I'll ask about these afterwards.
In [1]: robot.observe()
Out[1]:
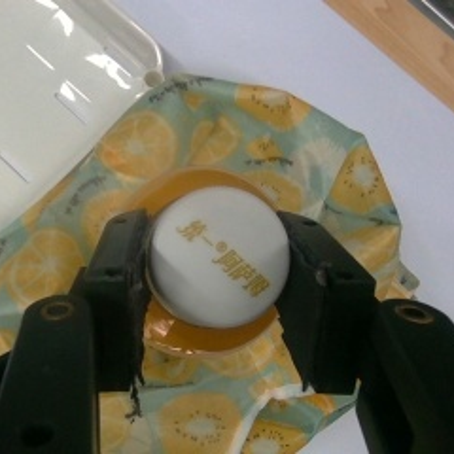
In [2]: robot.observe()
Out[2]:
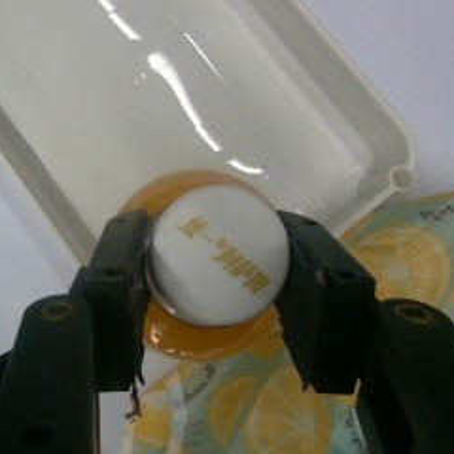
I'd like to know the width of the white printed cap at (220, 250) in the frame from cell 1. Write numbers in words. Three centimetres
